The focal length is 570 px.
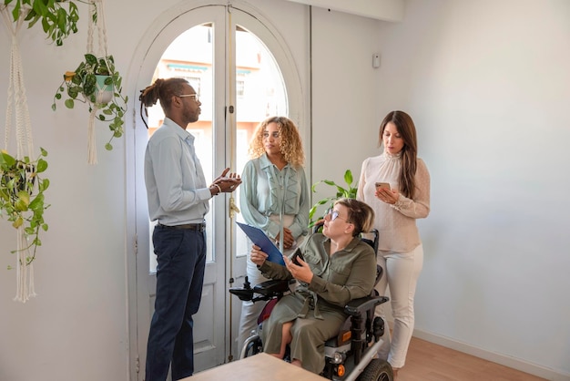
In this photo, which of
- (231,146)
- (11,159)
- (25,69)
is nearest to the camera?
(11,159)

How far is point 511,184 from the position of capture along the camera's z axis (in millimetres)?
3645

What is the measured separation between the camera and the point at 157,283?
2.86m

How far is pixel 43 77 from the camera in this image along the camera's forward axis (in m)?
2.73

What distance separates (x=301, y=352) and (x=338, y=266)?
0.50 m

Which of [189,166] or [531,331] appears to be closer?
[189,166]

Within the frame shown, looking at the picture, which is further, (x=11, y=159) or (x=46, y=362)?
(x=46, y=362)

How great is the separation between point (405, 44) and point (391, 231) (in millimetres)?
1681

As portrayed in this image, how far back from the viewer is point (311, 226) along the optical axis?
3459 millimetres

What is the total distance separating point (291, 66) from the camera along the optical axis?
12.6 ft

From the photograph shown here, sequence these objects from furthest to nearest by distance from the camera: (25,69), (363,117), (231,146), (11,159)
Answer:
(363,117) > (231,146) > (25,69) > (11,159)

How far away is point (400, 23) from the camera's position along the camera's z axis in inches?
169

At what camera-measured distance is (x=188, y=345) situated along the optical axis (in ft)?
10.0

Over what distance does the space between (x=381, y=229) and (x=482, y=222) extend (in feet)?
2.92

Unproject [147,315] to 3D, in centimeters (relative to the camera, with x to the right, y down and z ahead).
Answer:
(-77, 70, 317)

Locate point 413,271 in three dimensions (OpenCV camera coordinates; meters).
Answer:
(0.74, 0.47, 3.28)

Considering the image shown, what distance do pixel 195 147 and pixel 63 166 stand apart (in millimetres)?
800

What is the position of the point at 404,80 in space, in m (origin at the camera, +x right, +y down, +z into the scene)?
(0.90, -0.83, 4.29)

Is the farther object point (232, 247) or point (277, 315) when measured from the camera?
point (232, 247)

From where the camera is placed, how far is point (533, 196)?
354 cm

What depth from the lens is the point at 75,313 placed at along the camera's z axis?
9.48 feet

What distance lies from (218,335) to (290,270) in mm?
1034

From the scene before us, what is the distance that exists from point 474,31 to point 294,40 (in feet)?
4.00
